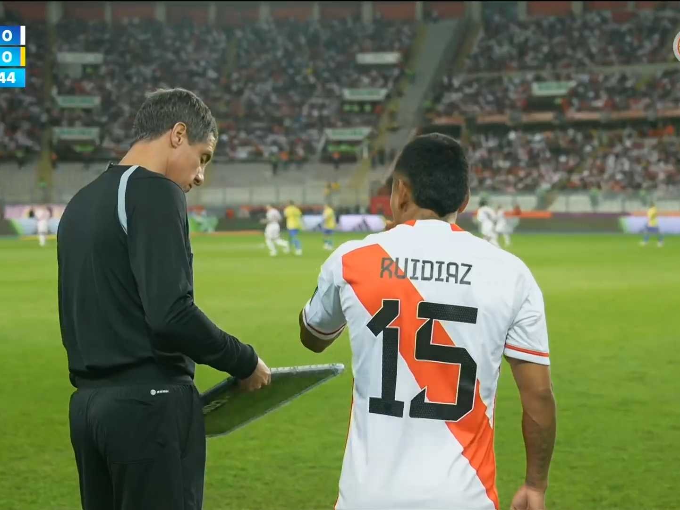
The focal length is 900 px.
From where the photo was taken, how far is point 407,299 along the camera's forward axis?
9.08 ft

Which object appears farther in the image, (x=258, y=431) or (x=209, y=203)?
(x=209, y=203)

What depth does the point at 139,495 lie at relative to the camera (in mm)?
3209

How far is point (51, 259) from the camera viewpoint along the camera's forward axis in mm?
26988

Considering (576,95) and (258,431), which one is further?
(576,95)

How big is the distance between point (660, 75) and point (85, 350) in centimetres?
5181

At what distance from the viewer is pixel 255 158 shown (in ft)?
173

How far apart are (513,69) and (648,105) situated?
985 cm

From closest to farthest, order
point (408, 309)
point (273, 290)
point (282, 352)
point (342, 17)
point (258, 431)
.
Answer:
point (408, 309) < point (258, 431) < point (282, 352) < point (273, 290) < point (342, 17)

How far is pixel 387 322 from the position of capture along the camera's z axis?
9.16ft

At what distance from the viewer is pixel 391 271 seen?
2785 mm

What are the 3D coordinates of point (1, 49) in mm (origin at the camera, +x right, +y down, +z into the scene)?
(-2582, -1567, 6906)

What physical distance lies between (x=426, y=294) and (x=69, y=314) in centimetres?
139

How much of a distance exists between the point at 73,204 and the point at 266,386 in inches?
39.4

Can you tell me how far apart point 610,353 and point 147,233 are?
349 inches

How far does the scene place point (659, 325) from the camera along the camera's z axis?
13.3 m

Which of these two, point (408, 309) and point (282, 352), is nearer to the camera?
point (408, 309)

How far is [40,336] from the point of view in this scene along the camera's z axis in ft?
42.1

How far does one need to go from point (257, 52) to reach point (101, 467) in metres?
58.1

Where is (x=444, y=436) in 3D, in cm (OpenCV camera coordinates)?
(32, 56, 276)

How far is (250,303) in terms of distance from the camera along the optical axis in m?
16.2

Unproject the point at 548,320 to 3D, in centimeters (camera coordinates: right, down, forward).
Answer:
(317, 99, 1362)

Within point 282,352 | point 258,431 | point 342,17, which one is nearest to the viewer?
point 258,431
